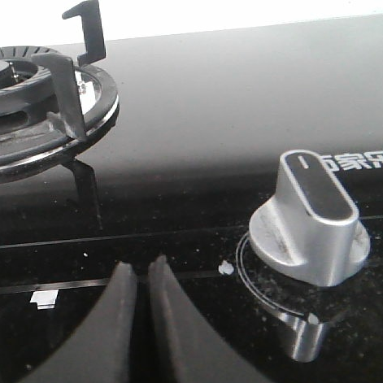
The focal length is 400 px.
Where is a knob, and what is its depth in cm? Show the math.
Position in the image: (309, 220)
Endpoints: (289, 276), (337, 179)
Apparent size = sqrt((337 - 289)**2 + (276 - 179)**2) = 108 px
Real size ~ 3.7 cm
Depth = focal length * real size / apparent size = 400 * 3.7 / 108 = 13.7 cm
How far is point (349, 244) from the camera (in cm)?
12.8
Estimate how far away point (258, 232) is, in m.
0.157
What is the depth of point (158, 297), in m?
0.092
